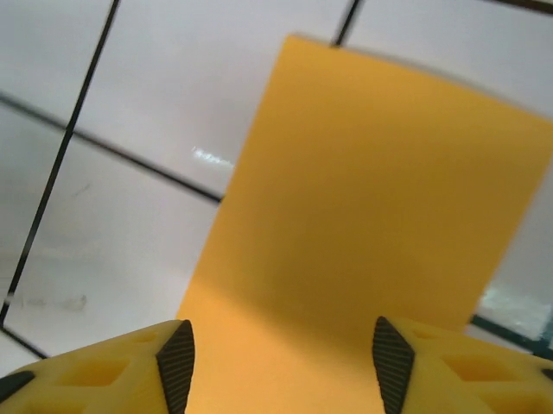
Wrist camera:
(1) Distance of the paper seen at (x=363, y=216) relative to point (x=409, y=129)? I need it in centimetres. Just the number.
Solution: 3.4
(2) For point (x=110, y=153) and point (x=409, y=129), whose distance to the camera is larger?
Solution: point (x=110, y=153)
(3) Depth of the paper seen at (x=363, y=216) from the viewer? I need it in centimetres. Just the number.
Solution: 12.0
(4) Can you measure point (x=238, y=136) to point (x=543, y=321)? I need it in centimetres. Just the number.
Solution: 12.0
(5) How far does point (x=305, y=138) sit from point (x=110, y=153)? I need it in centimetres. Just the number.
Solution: 8.6
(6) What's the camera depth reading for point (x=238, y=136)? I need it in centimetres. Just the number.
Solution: 13.3
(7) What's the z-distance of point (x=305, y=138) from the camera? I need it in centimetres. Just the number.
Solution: 12.6
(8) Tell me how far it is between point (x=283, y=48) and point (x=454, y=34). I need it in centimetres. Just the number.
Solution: 5.9
